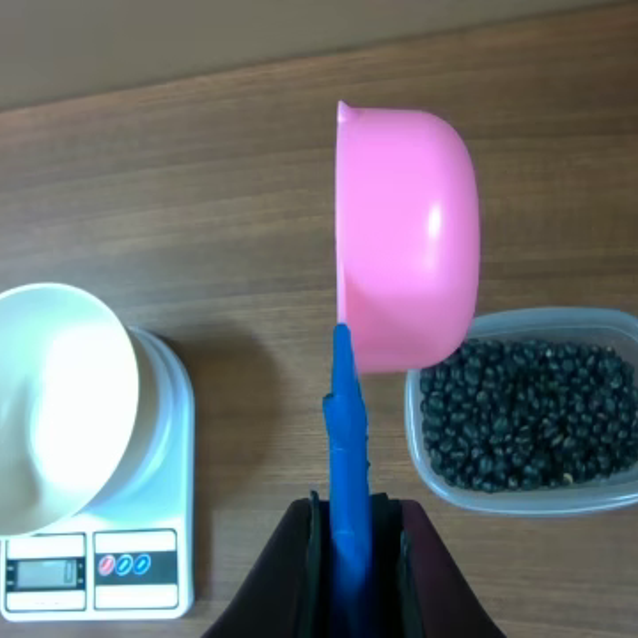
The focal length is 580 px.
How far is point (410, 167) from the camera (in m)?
0.133
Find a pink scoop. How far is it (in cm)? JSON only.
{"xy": [406, 202], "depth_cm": 13.0}
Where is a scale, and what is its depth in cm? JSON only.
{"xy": [100, 569], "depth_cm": 41.8}
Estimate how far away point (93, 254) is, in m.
0.519
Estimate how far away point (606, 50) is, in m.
0.485
